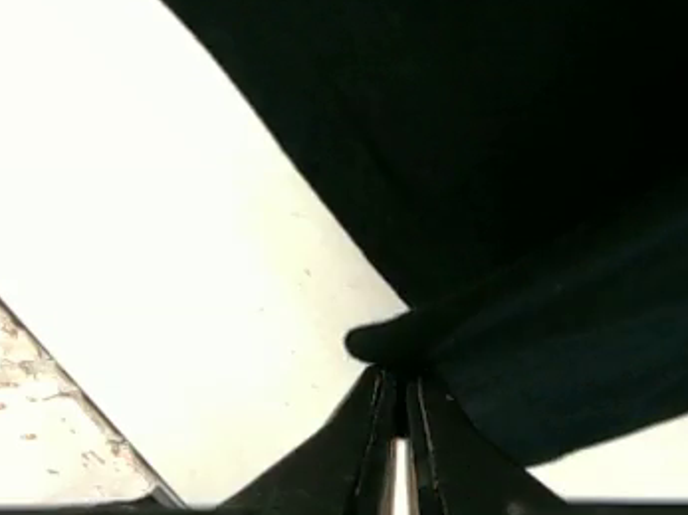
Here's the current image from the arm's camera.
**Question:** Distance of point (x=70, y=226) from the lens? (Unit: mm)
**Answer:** approx. 247 millimetres

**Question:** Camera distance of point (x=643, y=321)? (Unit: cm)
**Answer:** approx. 21.5 centimetres

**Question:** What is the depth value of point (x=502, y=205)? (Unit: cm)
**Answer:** approx. 20.4 centimetres

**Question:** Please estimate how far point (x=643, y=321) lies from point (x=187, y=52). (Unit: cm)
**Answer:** approx. 14.3 centimetres

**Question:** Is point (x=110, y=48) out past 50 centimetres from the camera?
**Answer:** nope

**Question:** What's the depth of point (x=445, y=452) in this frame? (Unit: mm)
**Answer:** approx. 95 millimetres

